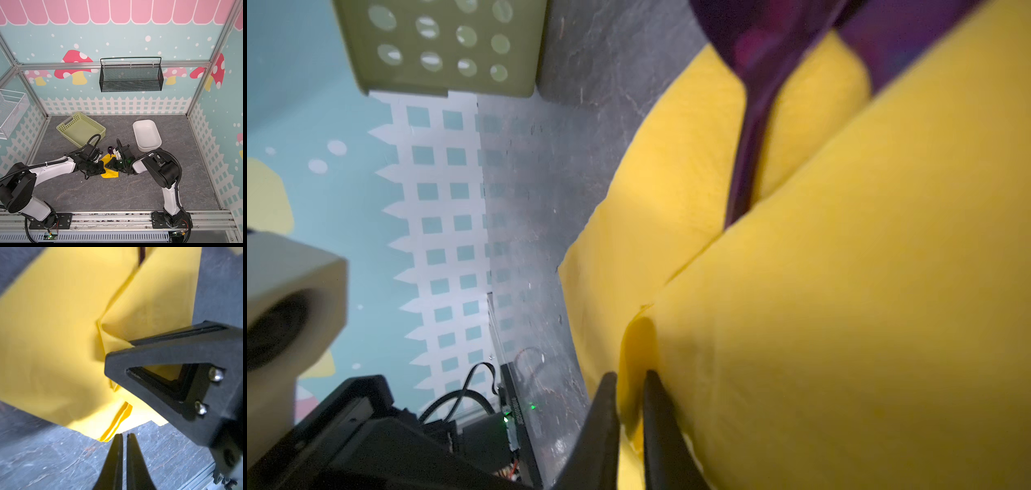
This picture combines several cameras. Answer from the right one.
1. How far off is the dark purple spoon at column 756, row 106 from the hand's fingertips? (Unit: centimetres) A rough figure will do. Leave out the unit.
9
